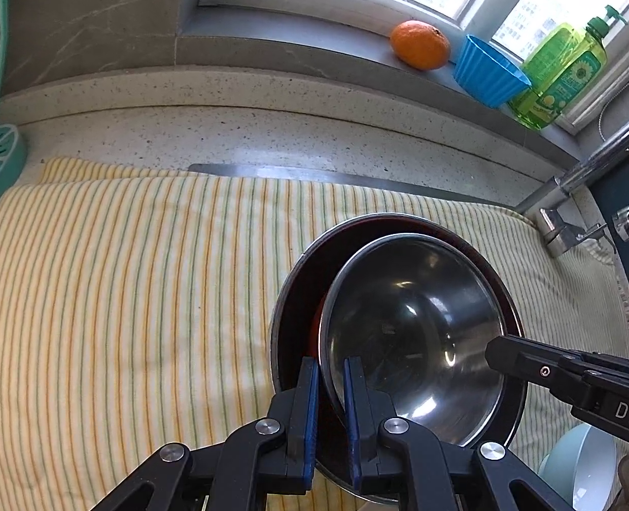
- Please tell me the depth of point x=123, y=66 as seen from the camera.
1. 7.2cm
2. 13.3cm
3. 24.7cm
4. 3.9cm
- 3. 24.7cm
- How far away from the viewer does point x=561, y=299 sit?
1. 43.0cm
2. 20.0cm
3. 29.3cm
4. 13.6cm
- 3. 29.3cm
- Tell me how far into the scene point x=578, y=307 sits, measured from the camera.
1. 47.6cm
2. 30.1cm
- 2. 30.1cm
- Kindly provide the distance between point x=254, y=295 and point x=578, y=307.
1. 25.8cm
2. 40.5cm
- 2. 40.5cm
- Camera-to-point x=541, y=204 range?
1. 31.1cm
2. 17.9cm
- 1. 31.1cm
- how far is it point x=79, y=152 to point x=541, y=204
1. 26.4cm
2. 13.1cm
3. 106.7cm
4. 53.1cm
- 4. 53.1cm
- the depth at point x=254, y=295?
1. 19.3cm
2. 8.9cm
- 1. 19.3cm
